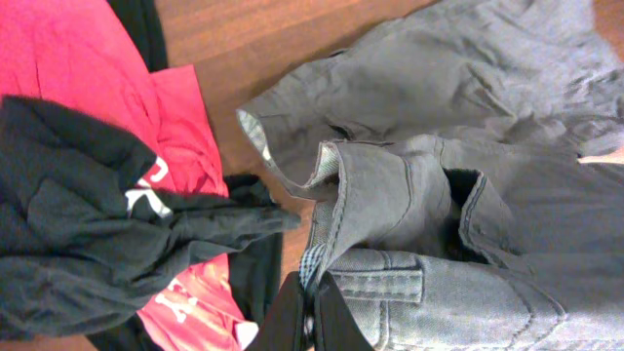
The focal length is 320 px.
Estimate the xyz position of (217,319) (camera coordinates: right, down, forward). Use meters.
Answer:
(-0.118, 0.178, 0.391)

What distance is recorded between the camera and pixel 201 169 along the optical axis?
1.361 feet

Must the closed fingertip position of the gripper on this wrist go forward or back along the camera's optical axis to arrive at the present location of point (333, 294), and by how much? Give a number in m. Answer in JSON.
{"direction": "back", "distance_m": 0.019}

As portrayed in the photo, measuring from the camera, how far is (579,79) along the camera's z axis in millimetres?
434

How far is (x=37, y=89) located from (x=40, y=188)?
0.485 ft

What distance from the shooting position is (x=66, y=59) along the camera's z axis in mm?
398

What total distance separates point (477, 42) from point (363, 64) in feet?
0.532

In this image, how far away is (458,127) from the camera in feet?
1.292

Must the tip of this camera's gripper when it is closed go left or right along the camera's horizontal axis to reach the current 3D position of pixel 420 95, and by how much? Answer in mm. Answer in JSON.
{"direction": "right", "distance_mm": 142}

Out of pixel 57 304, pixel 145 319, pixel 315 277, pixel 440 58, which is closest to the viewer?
pixel 315 277

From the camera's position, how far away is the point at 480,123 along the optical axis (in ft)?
1.325

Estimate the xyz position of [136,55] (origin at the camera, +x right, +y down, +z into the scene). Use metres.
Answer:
(-0.229, -0.158, 0.409)

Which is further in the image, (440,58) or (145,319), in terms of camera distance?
(440,58)

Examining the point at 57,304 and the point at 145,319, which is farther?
the point at 145,319

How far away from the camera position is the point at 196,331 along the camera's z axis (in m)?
0.382

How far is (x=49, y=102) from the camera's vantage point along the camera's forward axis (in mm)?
391

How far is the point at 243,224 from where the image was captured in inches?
15.55

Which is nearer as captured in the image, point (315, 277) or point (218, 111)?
point (315, 277)

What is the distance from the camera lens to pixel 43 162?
0.351 metres

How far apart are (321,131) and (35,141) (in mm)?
336

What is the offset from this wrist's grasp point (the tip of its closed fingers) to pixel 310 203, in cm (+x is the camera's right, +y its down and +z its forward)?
(-0.2, 0.3, 33.5)

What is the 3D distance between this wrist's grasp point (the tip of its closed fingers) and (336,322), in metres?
0.032

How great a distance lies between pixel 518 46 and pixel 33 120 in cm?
63.0

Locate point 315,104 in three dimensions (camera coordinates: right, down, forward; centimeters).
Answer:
(0.3, -9.1, 40.6)

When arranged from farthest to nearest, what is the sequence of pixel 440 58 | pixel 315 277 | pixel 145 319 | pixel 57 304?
1. pixel 440 58
2. pixel 145 319
3. pixel 57 304
4. pixel 315 277

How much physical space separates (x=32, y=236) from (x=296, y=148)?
300 millimetres

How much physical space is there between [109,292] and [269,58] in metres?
0.335
